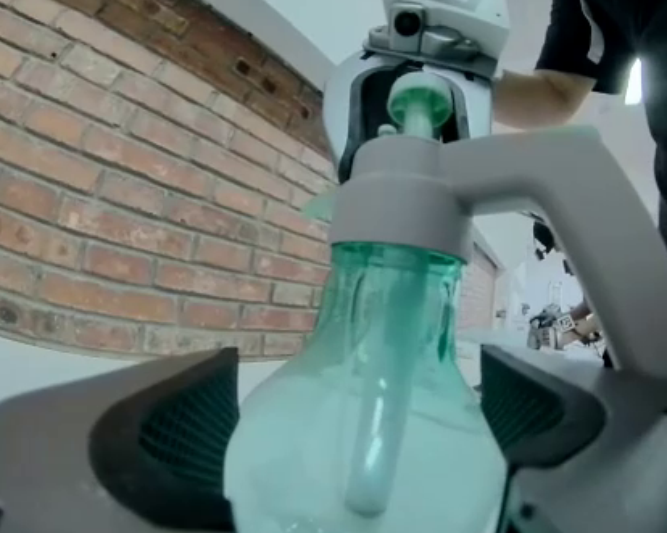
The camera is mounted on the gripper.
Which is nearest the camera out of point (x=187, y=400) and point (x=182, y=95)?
point (x=187, y=400)

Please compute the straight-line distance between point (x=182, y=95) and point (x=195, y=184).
about 17.8 centimeters

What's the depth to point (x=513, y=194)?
about 6.6 centimeters

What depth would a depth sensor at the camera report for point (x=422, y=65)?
about 12.9 centimeters

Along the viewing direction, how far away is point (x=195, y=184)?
about 41.9 centimeters

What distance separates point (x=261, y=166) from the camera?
about 51.1 centimeters

